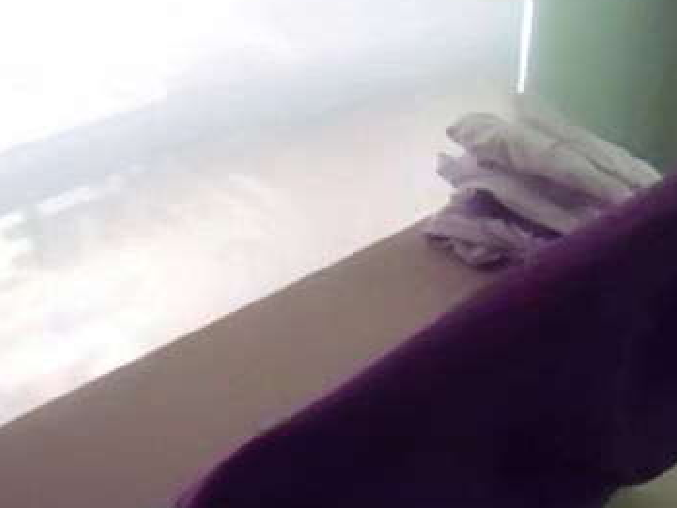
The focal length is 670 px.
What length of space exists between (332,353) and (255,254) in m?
0.26

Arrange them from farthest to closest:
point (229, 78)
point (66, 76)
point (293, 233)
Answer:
1. point (293, 233)
2. point (229, 78)
3. point (66, 76)

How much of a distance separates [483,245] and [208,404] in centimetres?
45.8

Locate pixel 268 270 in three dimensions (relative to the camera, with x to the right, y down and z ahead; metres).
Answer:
(-0.104, 0.025, 0.999)

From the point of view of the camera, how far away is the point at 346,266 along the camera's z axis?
36.11 inches

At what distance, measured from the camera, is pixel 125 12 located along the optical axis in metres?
0.69

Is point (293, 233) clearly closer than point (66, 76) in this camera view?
No

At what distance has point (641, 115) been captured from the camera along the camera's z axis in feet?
4.58

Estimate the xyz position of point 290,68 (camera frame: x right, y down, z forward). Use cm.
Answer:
(-5.7, -25.2, 88.8)

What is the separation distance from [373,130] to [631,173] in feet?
1.33

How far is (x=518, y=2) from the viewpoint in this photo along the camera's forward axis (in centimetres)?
119.0

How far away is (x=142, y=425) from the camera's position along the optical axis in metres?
0.65

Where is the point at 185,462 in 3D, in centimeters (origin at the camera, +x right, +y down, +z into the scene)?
(-14.6, 20.3, 61.8)

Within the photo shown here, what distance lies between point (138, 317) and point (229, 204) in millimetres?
198

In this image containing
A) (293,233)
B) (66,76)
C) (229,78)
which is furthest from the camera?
(293,233)

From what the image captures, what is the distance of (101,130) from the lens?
2.400 feet

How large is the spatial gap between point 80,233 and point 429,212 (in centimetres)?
65.3

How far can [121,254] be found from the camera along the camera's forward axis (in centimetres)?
81.5

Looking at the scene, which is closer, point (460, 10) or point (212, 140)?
point (212, 140)

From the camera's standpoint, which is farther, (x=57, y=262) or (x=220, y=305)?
(x=220, y=305)

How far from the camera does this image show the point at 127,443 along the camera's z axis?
633mm

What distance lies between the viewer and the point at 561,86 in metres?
1.36

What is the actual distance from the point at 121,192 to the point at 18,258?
148 mm
